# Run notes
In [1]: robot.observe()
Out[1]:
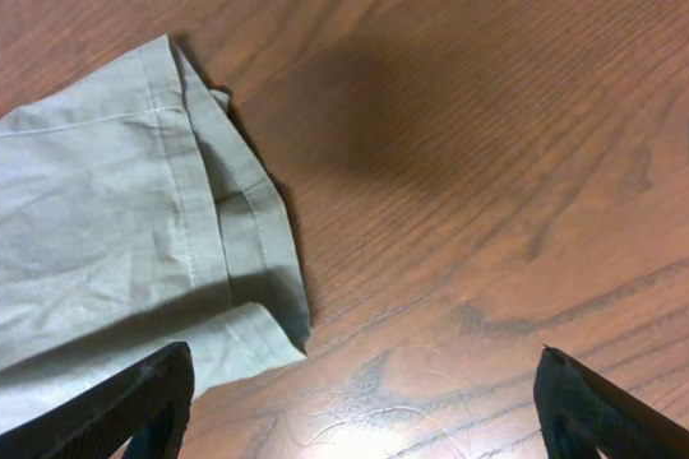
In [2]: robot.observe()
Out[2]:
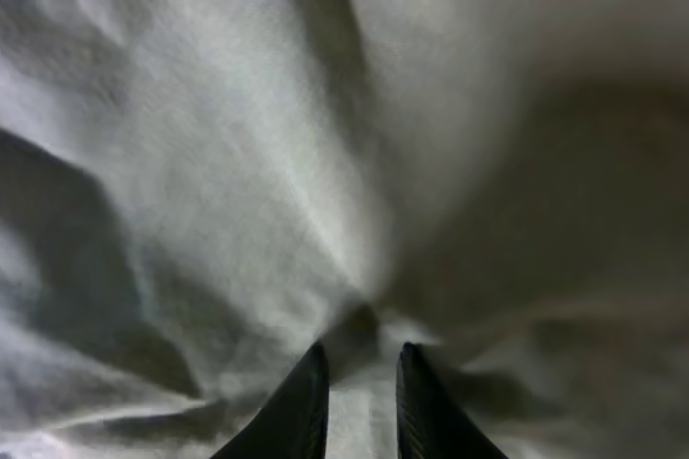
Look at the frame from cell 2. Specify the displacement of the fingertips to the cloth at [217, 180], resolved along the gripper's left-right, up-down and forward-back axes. 0.035 m left, 0.040 m up, 0.023 m forward
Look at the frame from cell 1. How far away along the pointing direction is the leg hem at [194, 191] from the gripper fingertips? about 0.177 m
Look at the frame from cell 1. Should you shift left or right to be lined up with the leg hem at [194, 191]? left
